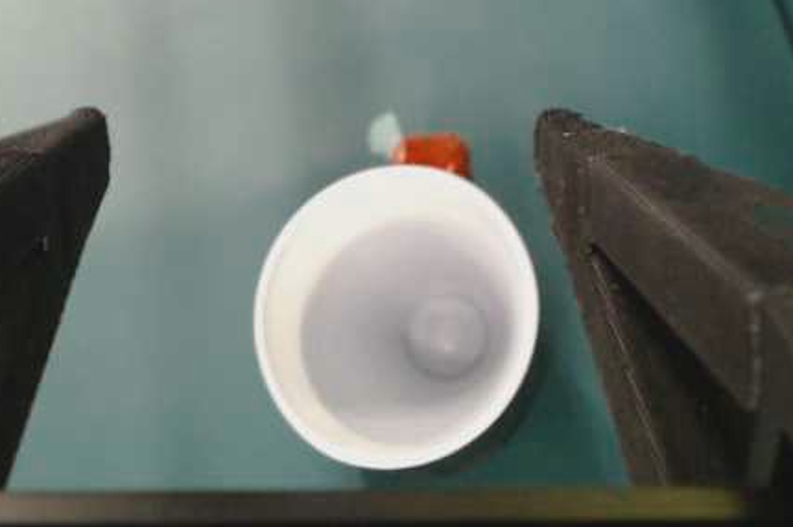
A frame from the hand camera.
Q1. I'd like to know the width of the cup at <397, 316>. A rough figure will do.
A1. ~8 centimetres

